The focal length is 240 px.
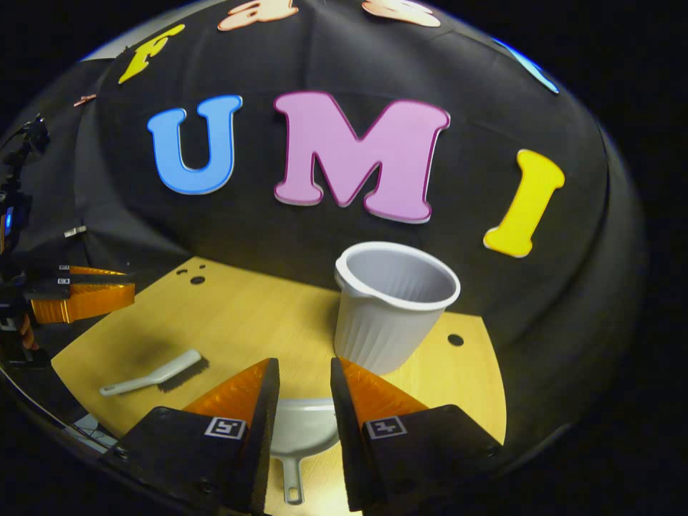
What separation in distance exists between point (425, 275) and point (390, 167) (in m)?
0.253

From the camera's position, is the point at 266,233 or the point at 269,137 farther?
the point at 266,233

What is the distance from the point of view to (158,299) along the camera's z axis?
0.514m

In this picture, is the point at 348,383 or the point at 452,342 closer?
the point at 348,383

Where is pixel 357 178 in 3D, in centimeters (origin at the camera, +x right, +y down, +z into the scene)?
(3.2, -17.7, 42.5)

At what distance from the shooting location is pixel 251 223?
1.784 feet

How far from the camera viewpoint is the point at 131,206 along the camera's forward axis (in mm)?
530

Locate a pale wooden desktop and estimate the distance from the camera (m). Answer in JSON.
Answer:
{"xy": [274, 315], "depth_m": 0.560}

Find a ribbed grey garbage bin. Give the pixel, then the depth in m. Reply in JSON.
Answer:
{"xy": [393, 304], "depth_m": 0.304}

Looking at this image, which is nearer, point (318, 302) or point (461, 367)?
point (461, 367)

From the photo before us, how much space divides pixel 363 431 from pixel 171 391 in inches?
18.17

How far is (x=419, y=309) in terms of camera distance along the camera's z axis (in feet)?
0.991

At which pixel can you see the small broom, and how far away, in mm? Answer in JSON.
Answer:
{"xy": [173, 367], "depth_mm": 284}

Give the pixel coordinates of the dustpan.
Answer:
(303, 430)

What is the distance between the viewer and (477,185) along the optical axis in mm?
394

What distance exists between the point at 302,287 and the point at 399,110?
593 millimetres

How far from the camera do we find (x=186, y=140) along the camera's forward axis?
38.2 cm

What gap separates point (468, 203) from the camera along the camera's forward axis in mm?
428

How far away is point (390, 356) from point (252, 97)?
2.056 ft

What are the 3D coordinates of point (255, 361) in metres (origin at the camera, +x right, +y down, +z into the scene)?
(-0.181, 0.253, 0.417)

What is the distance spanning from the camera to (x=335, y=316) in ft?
1.943
